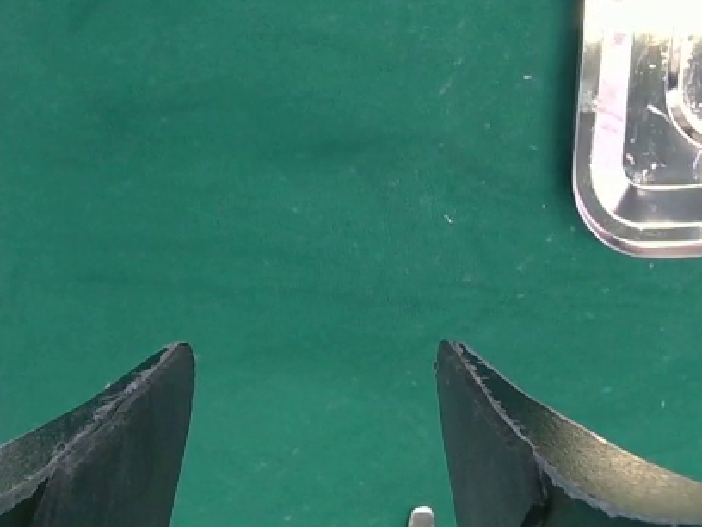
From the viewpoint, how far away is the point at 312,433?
0.276 metres

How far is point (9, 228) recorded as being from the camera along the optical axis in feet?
0.777

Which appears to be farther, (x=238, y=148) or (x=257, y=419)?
(x=257, y=419)

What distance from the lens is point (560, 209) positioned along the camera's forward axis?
242mm

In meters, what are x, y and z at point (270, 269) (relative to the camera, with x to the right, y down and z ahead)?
(-0.029, 0.002, 0.247)

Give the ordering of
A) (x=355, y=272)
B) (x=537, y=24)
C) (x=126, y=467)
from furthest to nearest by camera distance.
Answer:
1. (x=355, y=272)
2. (x=537, y=24)
3. (x=126, y=467)

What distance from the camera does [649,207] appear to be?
0.787ft

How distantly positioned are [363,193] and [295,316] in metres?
0.054

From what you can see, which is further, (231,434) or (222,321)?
(231,434)

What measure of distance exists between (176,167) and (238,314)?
59 millimetres

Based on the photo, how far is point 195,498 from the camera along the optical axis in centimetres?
28.7

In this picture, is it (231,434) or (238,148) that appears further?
(231,434)

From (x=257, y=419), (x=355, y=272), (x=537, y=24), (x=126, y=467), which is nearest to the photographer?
(x=126, y=467)

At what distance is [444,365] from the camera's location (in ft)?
0.458

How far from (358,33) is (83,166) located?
4.09 inches

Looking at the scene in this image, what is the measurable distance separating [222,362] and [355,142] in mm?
100

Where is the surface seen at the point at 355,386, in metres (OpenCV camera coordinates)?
(0.002, 0.049, 0.268)

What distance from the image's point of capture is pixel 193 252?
0.797ft

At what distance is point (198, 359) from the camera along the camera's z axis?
0.260 meters

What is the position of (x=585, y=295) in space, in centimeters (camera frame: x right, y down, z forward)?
(9.0, 1.2, 25.6)

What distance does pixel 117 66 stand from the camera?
21.7 cm

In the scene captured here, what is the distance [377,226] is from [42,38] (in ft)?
0.418
